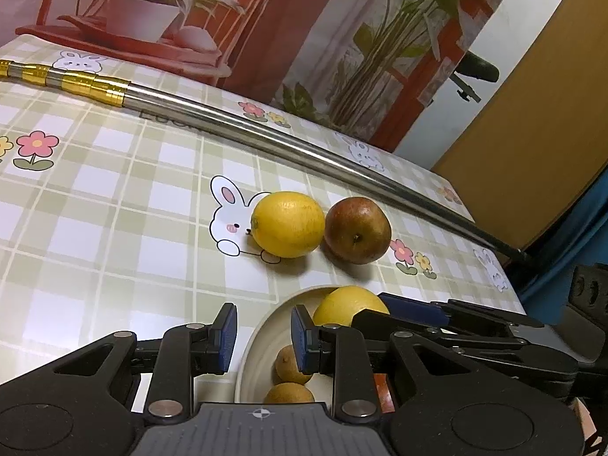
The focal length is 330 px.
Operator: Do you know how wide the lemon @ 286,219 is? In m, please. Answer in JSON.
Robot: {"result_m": 0.060}
